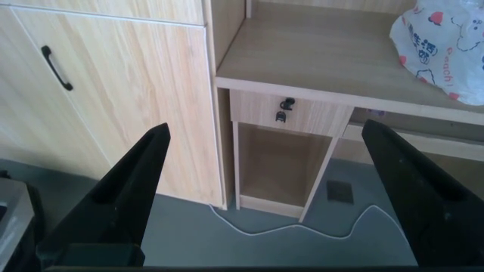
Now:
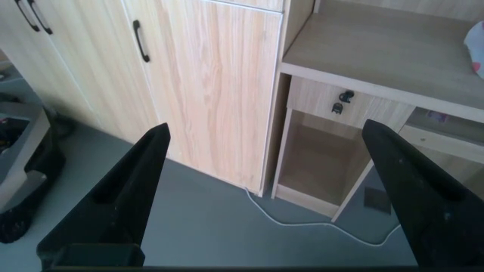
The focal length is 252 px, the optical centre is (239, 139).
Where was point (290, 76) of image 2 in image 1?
[227, 90]
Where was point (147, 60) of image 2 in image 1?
[70, 88]
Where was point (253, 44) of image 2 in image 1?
[182, 61]
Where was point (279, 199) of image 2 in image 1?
[245, 209]
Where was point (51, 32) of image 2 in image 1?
out of view
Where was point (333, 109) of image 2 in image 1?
[277, 118]
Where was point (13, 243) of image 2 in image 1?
out of view
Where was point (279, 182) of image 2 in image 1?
[241, 193]
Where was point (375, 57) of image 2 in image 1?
[311, 59]
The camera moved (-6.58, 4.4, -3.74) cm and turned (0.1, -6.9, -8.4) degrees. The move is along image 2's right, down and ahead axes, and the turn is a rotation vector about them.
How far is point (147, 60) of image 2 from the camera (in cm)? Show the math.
In image 1: (70, 88)
Lens distortion: small
Without the rotation = (70, 88) rotated by (-0.1, 6.9, 8.4) degrees = (119, 71)
Parallax in x = 119 - 147 = -28 px
Pixels from centre = 119 - 239 = -120 px
Depth = (focal length * move right - pixels from centre * move ahead) / parallax = (252 * (-6.58) - (-120) * (-3.74)) / (-28) = (-1658.16 - 448.8) / (-28) = -2106.96 / (-28) = 75.2 cm
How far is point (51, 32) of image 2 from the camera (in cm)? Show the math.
In image 1: out of view, so can't triangulate
Depth by eye ~ 85.6 cm
